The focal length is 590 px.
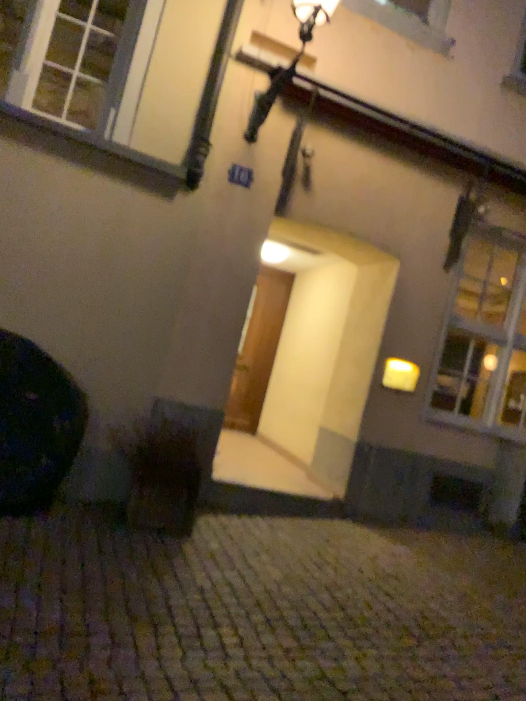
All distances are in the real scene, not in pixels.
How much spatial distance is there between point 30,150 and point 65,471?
2.49m

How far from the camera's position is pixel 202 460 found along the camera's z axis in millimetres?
4578

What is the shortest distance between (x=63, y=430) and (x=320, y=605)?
2205mm

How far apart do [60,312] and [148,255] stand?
85 cm

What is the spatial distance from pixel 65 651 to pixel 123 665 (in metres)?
0.29

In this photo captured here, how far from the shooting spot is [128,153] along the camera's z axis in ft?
15.9

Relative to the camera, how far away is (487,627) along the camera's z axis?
3691 millimetres

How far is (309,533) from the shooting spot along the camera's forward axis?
15.4 ft

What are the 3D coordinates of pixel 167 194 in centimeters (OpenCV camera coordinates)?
(-80, -125, 494)

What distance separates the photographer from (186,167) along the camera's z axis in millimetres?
4926

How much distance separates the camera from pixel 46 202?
465 cm

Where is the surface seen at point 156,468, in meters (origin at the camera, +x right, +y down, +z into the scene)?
(-0.81, 0.96, 4.52)

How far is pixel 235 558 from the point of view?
13.1 ft

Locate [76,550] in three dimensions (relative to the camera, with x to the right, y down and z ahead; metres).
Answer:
(-1.18, 1.32, 3.73)

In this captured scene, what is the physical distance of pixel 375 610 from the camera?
3576 mm

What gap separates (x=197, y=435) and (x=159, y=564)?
110 centimetres

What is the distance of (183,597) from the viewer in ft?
11.0
